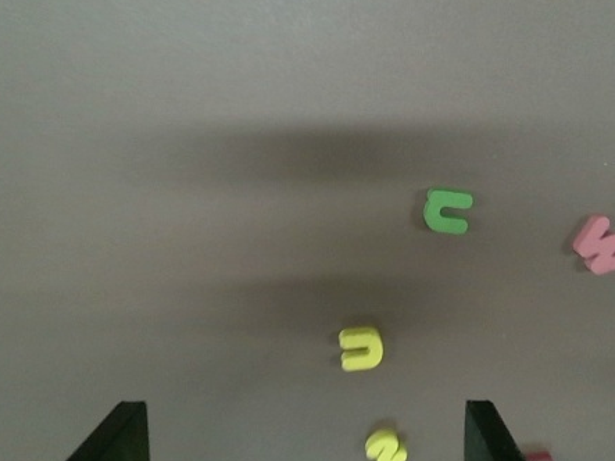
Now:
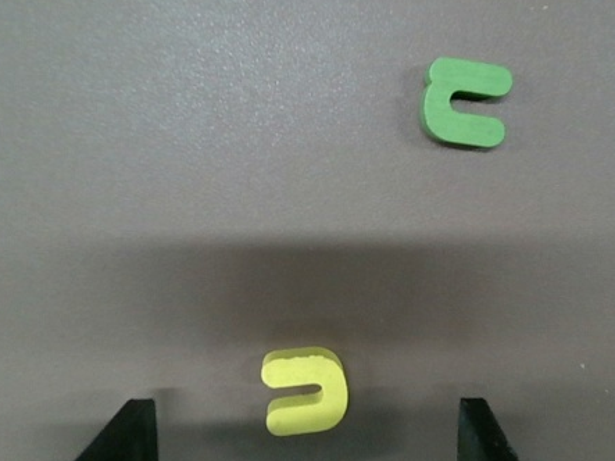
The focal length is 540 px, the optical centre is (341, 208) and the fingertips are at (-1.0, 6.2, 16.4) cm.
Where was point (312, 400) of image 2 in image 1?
[364, 354]
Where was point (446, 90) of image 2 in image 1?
[438, 207]
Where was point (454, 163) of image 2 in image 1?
[441, 242]
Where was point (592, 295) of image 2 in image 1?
[511, 301]
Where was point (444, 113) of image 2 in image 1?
[436, 218]
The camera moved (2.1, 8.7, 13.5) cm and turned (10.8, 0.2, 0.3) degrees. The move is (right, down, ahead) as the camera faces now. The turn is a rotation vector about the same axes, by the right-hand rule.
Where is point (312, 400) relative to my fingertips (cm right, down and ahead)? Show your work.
In image 1: (364, 354)
Lens distortion: small
With the camera's turn undone = (364, 354) rotated by (-10.8, -0.2, -0.3) degrees = (365, 470)
Shift in y = 470 - 400 = 70 px
Pixels from centre = 470 - 208 = 262 px
Depth = (focal length * move down - pixels from centre * move ahead) / shift = (540 * 8.7 - 262 * 13.5) / 70 = (4698 - 3537) / 70 = 1161 / 70 = 16.6 cm
Right of the camera = (x - centre x) * depth / focal length = (312 - 341) * 16.6 / 540 = -0.9 cm
Down from the camera = (y - centre y) * depth / focal length = (400 - 208) * 16.6 / 540 = 5.9 cm
From the fingertips = (right, down, depth) - fingertips = (-0.9, 5.9, 16.6) - (-1.0, 6.2, 16.4) = (0.1, -0.3, 0.2) cm
Between the fingers? yes
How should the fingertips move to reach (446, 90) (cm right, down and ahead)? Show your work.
In image 1: (438, 207)
Lens distortion: small
With the camera's turn undone = (438, 207) rotated by (-10.8, -0.2, -0.3) degrees = (438, 309)
Shift in y = 309 - 90 = 219 px
Pixels from centre = 309 - 208 = 101 px
Depth = (focal length * move down - pixels from centre * move ahead) / shift = (540 * 8.7 - 101 * 13.5) / 219 = (4698 - 1363.5) / 219 = 3334.5 / 219 = 15.2 cm
Right of the camera = (x - centre x) * depth / focal length = (446 - 341) * 15.2 / 540 = 3.0 cm
Down from the camera = (y - centre y) * depth / focal length = (90 - 208) * 15.2 / 540 = -3.3 cm
From the fingertips = (right, down, depth) - fingertips = (3.0, -3.3, 15.2) - (-1.0, 6.2, 16.4) = (4.0, -9.5, -1.2) cm
Between the fingers? no
